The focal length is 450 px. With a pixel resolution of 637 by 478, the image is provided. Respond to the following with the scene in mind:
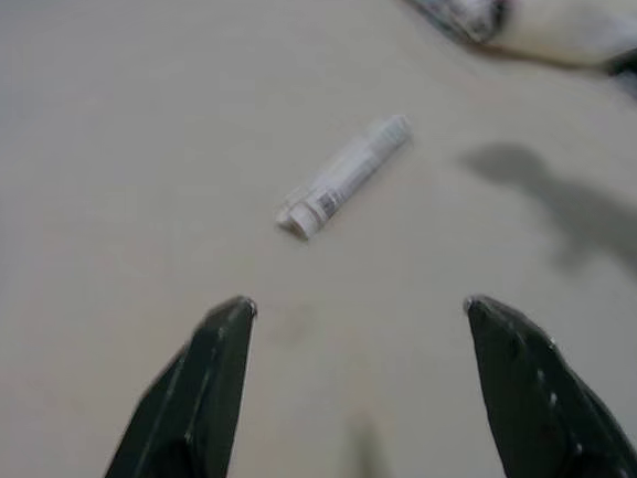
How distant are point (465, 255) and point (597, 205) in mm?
107

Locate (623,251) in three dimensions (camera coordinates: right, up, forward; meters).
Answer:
(0.183, -0.007, 0.264)

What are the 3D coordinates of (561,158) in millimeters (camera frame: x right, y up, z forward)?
(182, 60, 330)

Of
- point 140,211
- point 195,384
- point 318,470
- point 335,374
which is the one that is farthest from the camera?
point 140,211

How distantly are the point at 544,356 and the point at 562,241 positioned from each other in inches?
8.71

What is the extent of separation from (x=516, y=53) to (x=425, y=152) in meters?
0.207

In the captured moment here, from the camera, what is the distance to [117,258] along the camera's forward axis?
0.266m

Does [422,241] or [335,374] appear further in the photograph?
[422,241]

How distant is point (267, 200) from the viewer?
30.0cm

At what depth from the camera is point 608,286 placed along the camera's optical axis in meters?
0.246

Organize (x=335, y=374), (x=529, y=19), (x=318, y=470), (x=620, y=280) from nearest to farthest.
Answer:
(x=318, y=470)
(x=335, y=374)
(x=620, y=280)
(x=529, y=19)

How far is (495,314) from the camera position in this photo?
97 mm

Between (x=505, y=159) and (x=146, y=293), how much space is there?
0.263 m

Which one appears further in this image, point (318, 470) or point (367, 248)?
point (367, 248)

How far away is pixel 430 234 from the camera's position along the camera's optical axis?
0.908 feet

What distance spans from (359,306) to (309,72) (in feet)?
0.934

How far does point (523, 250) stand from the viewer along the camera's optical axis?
0.266 m

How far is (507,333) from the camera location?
0.089m

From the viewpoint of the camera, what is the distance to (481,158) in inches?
13.05

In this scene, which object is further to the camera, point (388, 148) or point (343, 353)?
point (388, 148)

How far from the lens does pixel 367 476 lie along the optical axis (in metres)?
0.182

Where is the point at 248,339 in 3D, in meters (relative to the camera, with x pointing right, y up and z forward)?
(-0.017, -0.024, 0.109)

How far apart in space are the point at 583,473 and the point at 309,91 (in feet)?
1.274
